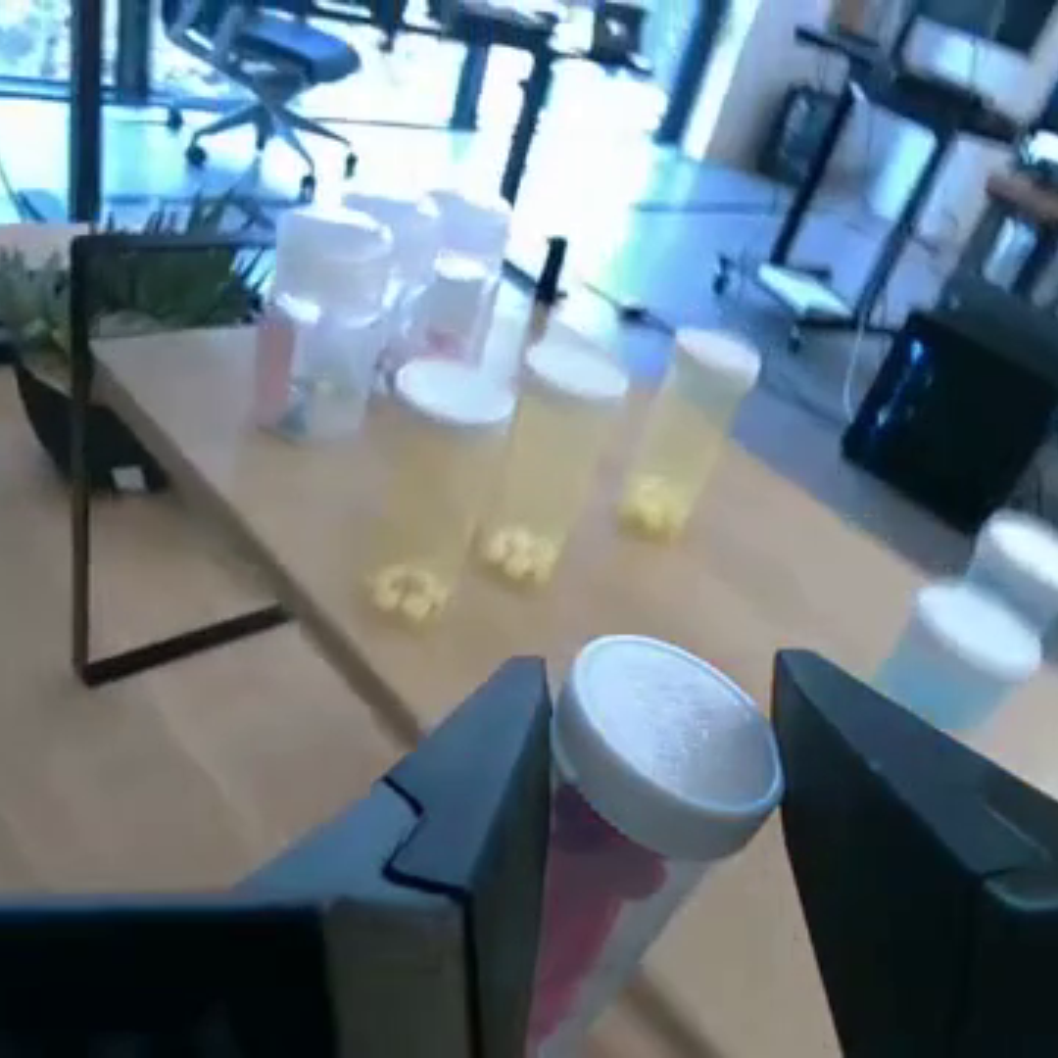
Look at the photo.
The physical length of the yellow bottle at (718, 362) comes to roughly 6.7 centimeters.
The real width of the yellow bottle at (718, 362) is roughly 2.3 centimeters.
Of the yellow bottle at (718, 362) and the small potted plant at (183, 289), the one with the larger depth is the small potted plant.
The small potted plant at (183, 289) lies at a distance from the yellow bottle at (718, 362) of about 31.1 centimeters.
